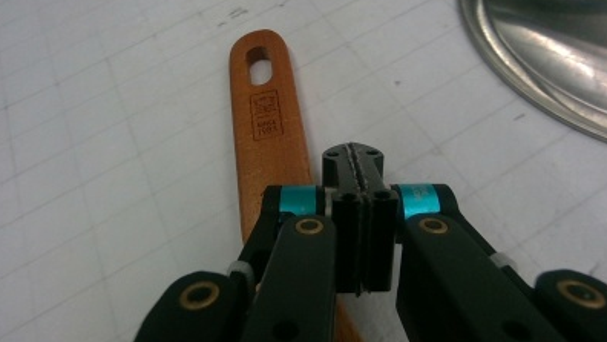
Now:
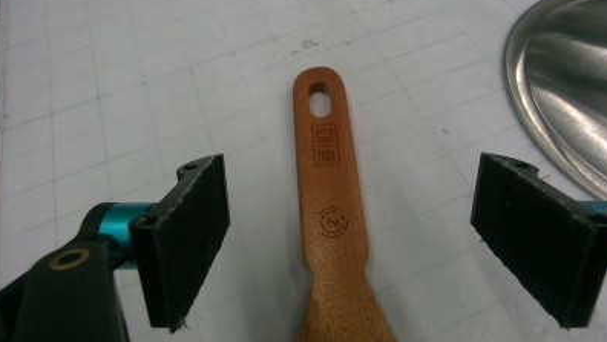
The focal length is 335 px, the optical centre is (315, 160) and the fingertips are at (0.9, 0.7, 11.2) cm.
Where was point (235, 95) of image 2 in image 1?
[158, 81]
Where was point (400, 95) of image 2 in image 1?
[343, 51]
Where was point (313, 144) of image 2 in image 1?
[252, 117]
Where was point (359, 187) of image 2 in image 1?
[307, 158]
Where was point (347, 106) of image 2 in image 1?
[290, 68]
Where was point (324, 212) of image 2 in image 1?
[266, 191]
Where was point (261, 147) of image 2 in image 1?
[189, 133]
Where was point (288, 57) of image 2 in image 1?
[216, 30]
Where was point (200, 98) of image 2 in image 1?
[118, 91]
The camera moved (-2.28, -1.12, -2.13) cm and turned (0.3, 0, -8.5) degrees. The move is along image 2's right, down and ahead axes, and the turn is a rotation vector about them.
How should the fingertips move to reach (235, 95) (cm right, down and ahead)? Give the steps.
Match in image 1: (158, 81)
Lens distortion: small
Corrected for the turn = (158, 81) rotated by (-0.3, 0, 8.5) degrees = (171, 61)
Shift in x = 171 - 235 = -64 px
Pixels from centre = 171 - 315 = -144 px
Depth = (focal length × move right - pixels from centre × move ahead) / shift = (335 × (-2.28) - (-144) × (-2.13)) / (-64) = (-763.8 - 306.72) / (-64) = -1070.52 / (-64) = 16.7 cm
Right of the camera = (x - centre x) × depth / focal length = (235 - 315) × 16.7 / 335 = -4.0 cm
Down from the camera = (y - centre y) × depth / focal length = (95 - 160) × 16.7 / 335 = -3.2 cm
Offset = (right, down, depth) - fingertips = (-4.0, -3.2, 16.7) - (0.9, 0.7, 11.2) = (-4.9, -3.9, 5.5) cm
Between the fingers? no
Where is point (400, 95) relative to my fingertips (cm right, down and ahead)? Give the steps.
Match in image 1: (343, 51)
Lens distortion: small
Corrected for the turn = (343, 51) rotated by (-0.3, 0, 8.5) degrees = (359, 58)
Shift in x = 359 - 400 = -41 px
Pixels from centre = 359 - 315 = 44 px
Depth = (focal length × move right - pixels from centre × move ahead) / shift = (335 × (-2.28) - 44 × (-2.13)) / (-41) = (-763.8 - (-93.72)) / (-41) = -670.08 / (-41) = 16.3 cm
Right of the camera = (x - centre x) × depth / focal length = (400 - 315) × 16.3 / 335 = 4.1 cm
Down from the camera = (y - centre y) × depth / focal length = (95 - 160) × 16.3 / 335 = -3.2 cm
Offset = (right, down, depth) - fingertips = (4.1, -3.2, 16.3) - (0.9, 0.7, 11.2) = (3.2, -3.9, 5.1) cm
Between the fingers? no
